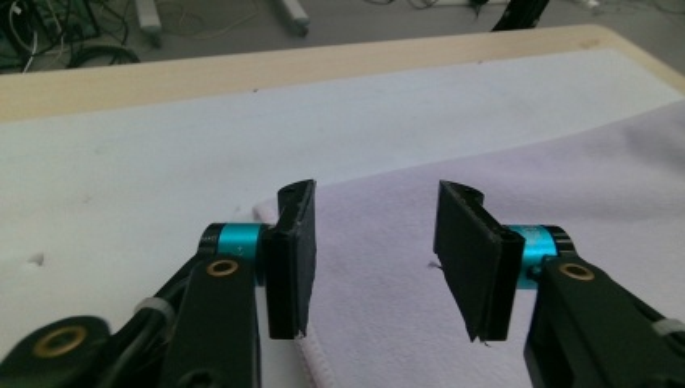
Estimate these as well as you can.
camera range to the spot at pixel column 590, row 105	298 millimeters.
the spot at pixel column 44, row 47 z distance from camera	1127 millimeters.
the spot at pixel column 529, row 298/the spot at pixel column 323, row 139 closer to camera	The spot at pixel column 529, row 298.
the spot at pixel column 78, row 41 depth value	1206 millimeters.
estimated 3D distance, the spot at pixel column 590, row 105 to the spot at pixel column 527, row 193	148 millimeters.
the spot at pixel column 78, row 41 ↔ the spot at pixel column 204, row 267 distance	1542 millimeters.
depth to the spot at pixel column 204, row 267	68 millimeters.
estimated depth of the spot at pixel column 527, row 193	218 millimeters.
